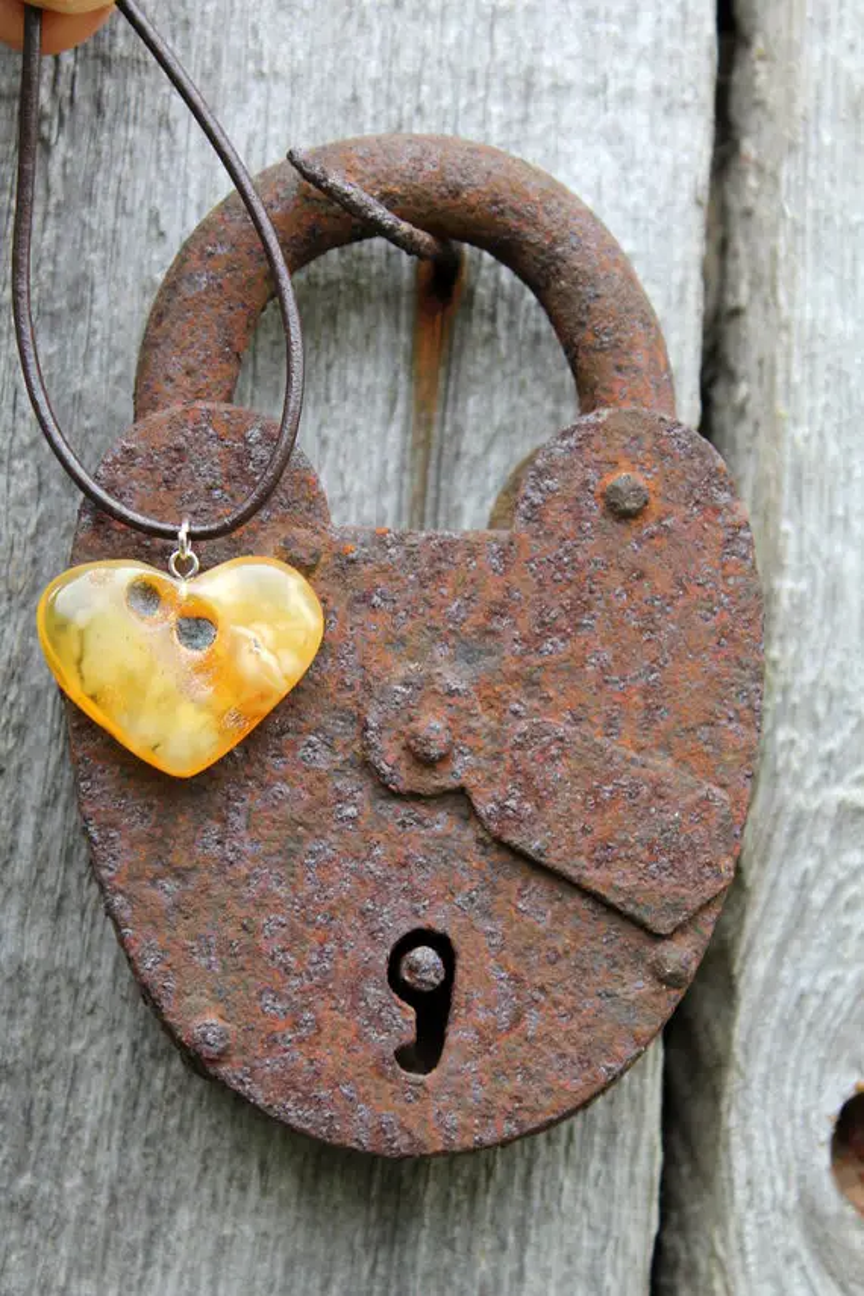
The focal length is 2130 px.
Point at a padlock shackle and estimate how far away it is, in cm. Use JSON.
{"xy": [440, 208], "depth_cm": 22.7}
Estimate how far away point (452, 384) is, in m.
0.243
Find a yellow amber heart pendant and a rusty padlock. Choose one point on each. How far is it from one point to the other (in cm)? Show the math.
Yellow amber heart pendant: at (181, 652), depth ≈ 20.9 cm
Rusty padlock: at (441, 713), depth ≈ 21.8 cm
Offset in the image plane ≈ 2.6 cm
Depth offset = 21.8 − 20.9 = 0.9 cm
Distance = √(offset in the image plane² + depth offset²) = √(2.6² + 0.9²) = 2.8 cm
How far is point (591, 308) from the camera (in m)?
0.227
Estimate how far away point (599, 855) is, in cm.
21.6
